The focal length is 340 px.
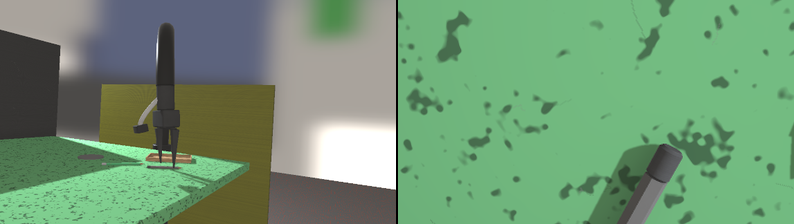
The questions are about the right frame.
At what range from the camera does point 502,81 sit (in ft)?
0.375

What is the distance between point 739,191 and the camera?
0.116 meters

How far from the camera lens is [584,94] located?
0.113 m

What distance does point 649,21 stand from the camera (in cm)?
10.9

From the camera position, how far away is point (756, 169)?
0.114 metres

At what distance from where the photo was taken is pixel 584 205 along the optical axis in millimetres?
120

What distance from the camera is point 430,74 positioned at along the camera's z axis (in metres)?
0.115

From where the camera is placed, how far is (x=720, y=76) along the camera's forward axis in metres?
0.110
